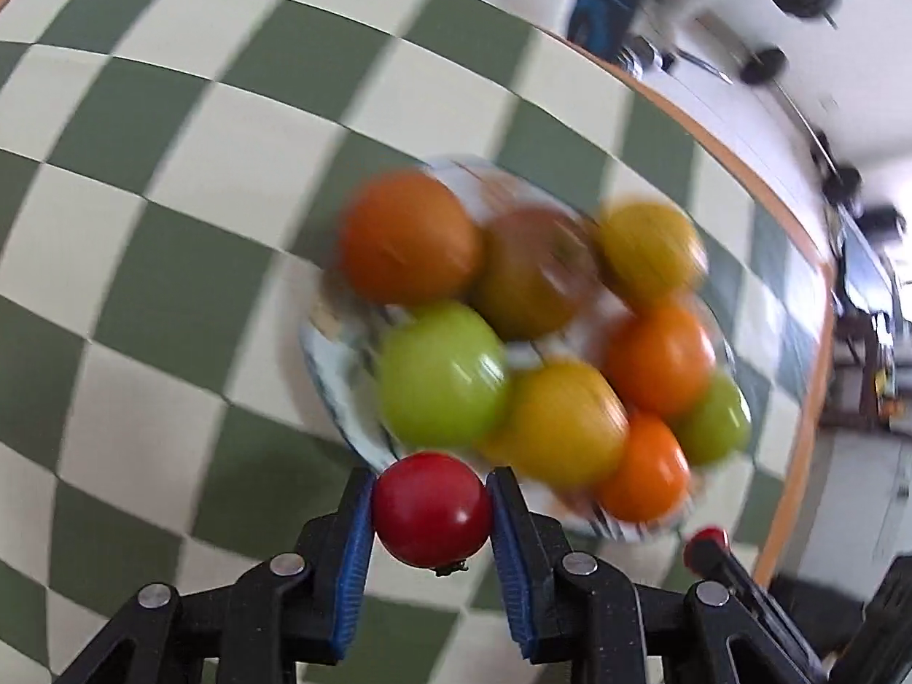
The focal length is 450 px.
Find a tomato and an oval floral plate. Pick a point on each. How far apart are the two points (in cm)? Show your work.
Tomato: at (431, 503), depth ~ 11.0 cm
Oval floral plate: at (342, 332), depth ~ 19.5 cm
Difference across the image ~ 6.2 cm
Depth difference = 19.5 - 11.0 = 8.5 cm
Distance = sqrt(difference across the image**2 + depth difference**2) = sqrt(6.2**2 + 8.5**2) = 10.5 cm
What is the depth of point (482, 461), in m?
0.216
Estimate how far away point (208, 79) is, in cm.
18.9
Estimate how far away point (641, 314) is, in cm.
21.9
